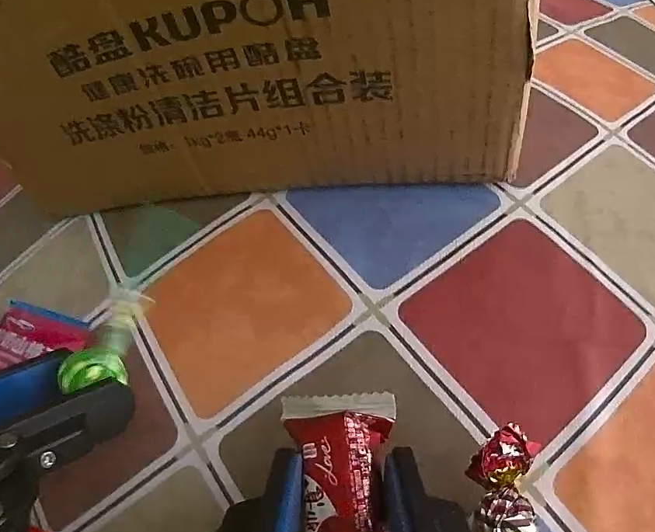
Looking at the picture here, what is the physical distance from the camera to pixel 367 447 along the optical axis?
0.112m

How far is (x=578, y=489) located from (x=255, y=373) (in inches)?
4.38

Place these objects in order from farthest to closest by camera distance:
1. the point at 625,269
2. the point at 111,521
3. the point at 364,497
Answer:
the point at 625,269 > the point at 111,521 > the point at 364,497

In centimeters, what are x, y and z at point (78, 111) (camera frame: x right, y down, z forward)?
(-9.8, -6.4, 16.6)

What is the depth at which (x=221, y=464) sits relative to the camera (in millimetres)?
142

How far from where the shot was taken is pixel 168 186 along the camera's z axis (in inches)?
8.06

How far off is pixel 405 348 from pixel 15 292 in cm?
19.6

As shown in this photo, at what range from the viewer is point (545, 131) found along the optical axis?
204 millimetres

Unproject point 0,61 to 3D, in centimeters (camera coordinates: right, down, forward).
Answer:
(-12.5, -8.4, 14.1)

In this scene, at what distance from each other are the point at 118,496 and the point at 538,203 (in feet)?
0.632

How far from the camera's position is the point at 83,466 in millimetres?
149

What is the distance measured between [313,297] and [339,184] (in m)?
0.053

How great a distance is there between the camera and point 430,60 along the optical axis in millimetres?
140

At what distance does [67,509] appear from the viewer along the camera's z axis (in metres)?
0.139

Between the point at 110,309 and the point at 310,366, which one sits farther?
the point at 110,309

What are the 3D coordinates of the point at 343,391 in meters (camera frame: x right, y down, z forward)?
(0.005, 0.040, 0.149)

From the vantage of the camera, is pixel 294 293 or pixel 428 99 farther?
pixel 294 293

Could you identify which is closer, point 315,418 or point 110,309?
point 315,418

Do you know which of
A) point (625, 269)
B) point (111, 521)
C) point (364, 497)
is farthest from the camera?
point (625, 269)

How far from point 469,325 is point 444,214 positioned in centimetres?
4.9

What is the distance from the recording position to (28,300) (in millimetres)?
205

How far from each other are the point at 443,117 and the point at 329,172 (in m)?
0.053

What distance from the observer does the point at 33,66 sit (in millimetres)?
145
